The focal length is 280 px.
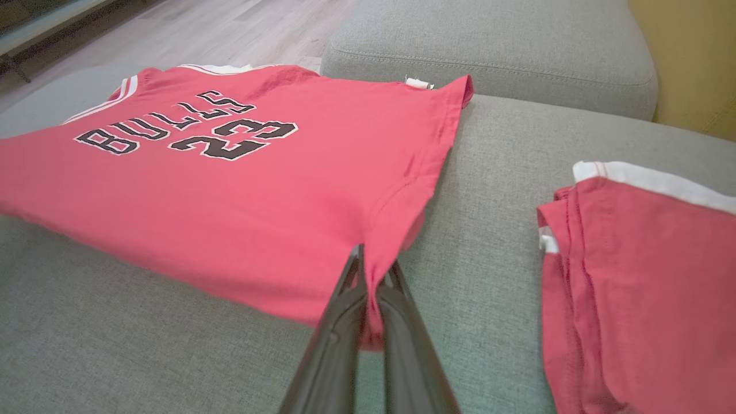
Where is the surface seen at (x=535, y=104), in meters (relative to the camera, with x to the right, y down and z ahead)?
(0.192, -0.144, 0.320)

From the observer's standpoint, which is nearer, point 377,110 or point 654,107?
point 377,110

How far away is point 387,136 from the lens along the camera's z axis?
9.39 inches

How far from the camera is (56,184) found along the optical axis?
0.645 feet

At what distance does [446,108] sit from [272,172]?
170 millimetres

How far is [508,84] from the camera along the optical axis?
0.420 meters

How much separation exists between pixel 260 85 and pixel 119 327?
272 millimetres

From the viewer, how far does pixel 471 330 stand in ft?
0.543

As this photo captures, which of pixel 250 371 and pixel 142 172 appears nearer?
pixel 250 371

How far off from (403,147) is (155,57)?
166.9cm

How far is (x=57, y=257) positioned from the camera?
0.709ft

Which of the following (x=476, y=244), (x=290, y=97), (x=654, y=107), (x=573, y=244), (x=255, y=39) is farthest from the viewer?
(x=255, y=39)

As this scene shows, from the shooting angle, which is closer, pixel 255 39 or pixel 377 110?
pixel 377 110

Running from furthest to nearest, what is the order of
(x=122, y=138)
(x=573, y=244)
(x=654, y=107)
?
1. (x=654, y=107)
2. (x=122, y=138)
3. (x=573, y=244)

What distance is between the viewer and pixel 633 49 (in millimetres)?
412

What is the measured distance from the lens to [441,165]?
0.690ft

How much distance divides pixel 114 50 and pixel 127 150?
182.7 cm

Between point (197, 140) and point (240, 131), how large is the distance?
3.6cm

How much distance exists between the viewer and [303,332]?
0.560ft

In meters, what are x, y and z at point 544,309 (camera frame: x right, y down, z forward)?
(0.102, 0.046, 0.162)

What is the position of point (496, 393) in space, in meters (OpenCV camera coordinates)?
(0.068, 0.087, 0.148)

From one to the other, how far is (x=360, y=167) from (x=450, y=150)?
93 mm

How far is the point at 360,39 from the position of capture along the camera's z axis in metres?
0.475
